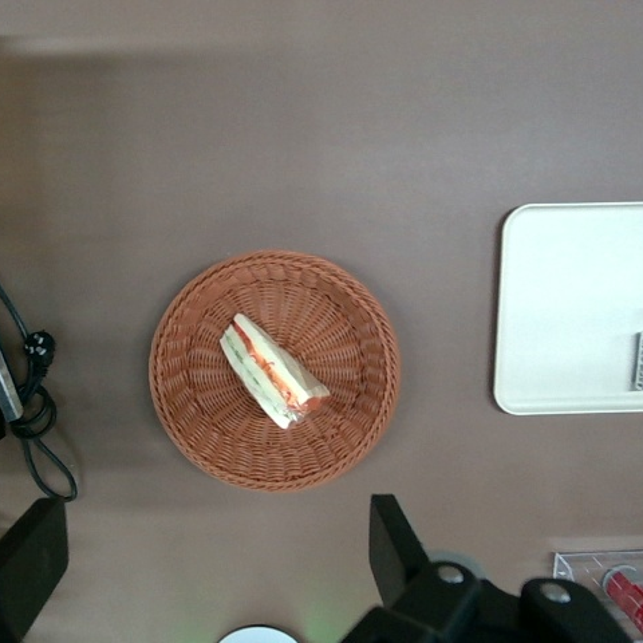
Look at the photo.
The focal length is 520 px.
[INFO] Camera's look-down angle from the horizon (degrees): 79
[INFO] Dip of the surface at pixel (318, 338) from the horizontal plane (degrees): 3
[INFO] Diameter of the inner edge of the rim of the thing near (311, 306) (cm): 27.8
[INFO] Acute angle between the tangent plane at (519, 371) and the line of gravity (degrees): 90
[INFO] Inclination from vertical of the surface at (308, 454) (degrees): 48
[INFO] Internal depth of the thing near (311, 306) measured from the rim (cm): 4.6
